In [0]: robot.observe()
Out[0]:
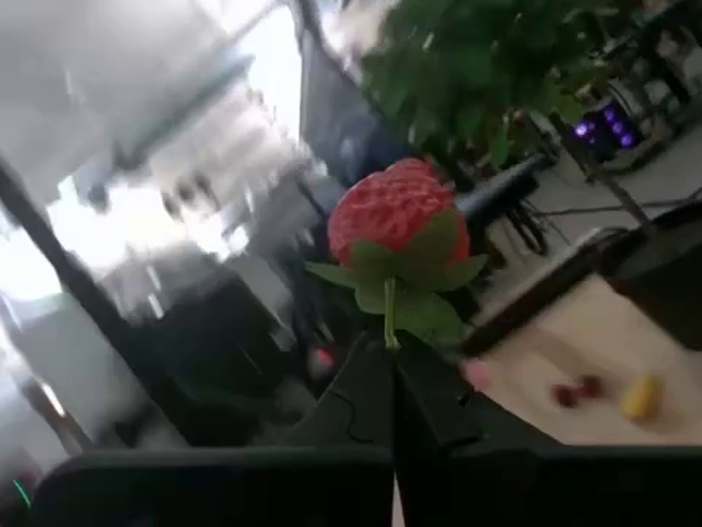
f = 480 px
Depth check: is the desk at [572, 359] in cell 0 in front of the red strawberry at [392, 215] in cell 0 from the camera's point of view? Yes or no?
no
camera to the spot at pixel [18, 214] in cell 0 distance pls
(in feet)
2.4
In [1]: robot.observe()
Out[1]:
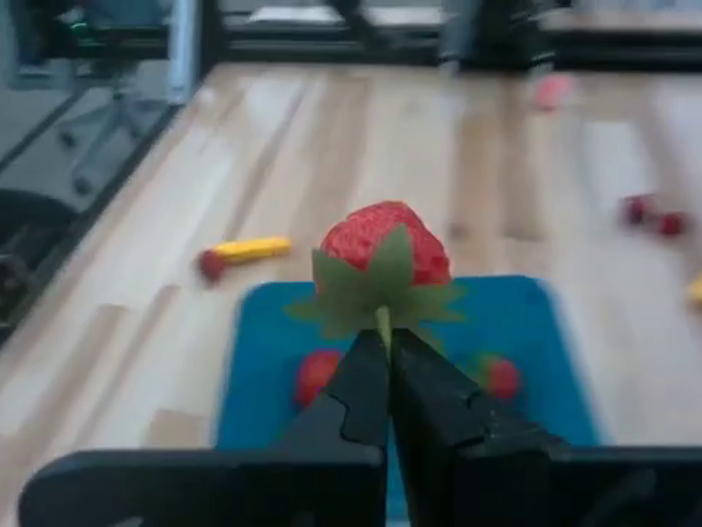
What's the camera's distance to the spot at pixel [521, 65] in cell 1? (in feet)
1.8
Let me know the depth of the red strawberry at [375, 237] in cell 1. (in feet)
0.4
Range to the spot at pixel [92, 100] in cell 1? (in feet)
6.7
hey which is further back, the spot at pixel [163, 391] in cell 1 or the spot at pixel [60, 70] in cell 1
spot at pixel [60, 70] in cell 1
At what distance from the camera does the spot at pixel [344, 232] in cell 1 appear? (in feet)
0.4
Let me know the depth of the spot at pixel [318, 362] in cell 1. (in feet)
0.9
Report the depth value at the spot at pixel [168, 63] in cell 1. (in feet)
2.1
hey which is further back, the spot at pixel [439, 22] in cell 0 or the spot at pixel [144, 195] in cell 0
spot at pixel [144, 195] in cell 0
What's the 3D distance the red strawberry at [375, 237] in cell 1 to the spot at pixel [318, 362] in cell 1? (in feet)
0.6
